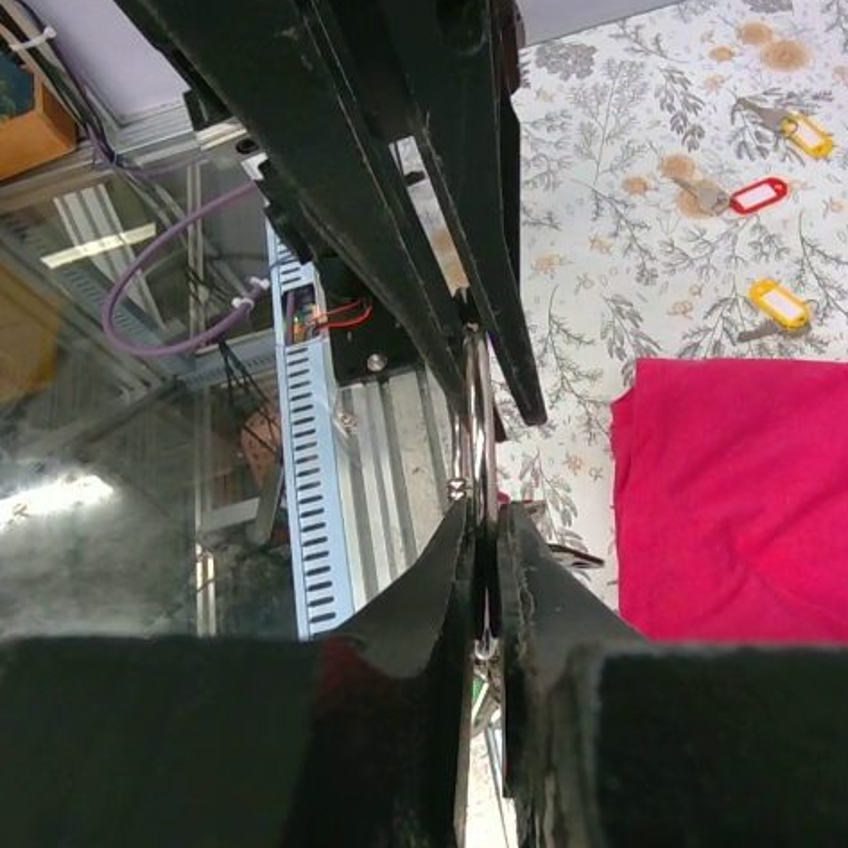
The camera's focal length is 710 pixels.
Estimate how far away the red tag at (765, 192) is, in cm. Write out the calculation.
Actual span ≈ 5.1 cm
Edges: (730, 207), (788, 183)
Span in the image = √((788 − 730)² + (207 − 183)²) = 63 px
Depth = focal length × actual span ÷ span in the image = 710 × 5.1 ÷ 63 = 57.5 cm
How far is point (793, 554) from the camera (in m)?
0.42
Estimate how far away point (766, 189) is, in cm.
55.9
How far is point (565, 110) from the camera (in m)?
0.64
